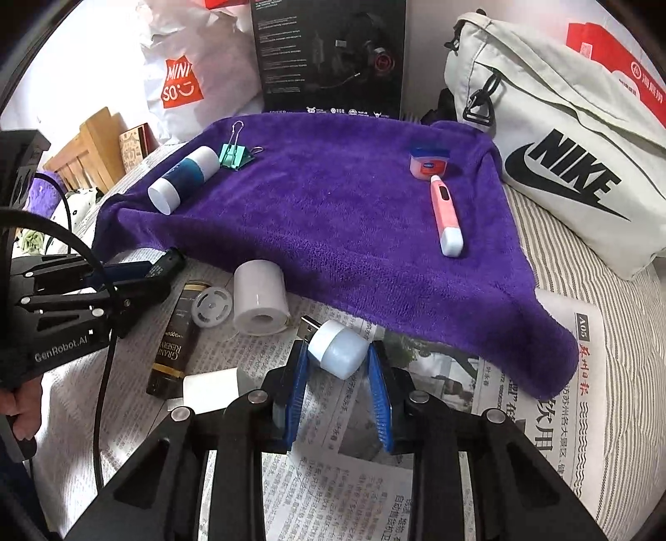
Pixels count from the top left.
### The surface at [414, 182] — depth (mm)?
approximately 208 millimeters

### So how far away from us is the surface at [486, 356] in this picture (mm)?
approximately 116 millimeters

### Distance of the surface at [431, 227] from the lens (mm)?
approximately 174 millimeters

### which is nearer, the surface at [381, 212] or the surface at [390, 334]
the surface at [390, 334]

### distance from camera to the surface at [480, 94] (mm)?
approximately 164 millimeters

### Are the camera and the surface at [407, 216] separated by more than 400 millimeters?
no

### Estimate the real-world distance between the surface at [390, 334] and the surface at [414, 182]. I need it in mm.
approximately 144 millimeters

